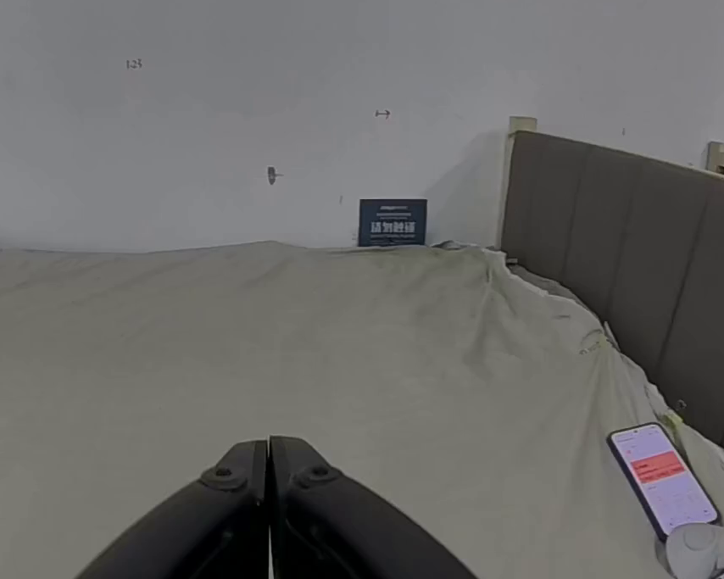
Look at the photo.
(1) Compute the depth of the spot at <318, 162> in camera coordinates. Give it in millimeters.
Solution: 1145 millimeters
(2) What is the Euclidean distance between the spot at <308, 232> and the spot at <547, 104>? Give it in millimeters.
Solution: 729 millimeters
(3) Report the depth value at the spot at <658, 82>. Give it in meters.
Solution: 1.213 meters
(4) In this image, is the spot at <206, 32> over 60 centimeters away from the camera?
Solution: Yes
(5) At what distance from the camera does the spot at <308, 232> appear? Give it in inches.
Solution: 47.5 inches
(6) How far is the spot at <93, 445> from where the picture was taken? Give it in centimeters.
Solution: 46.6 centimeters
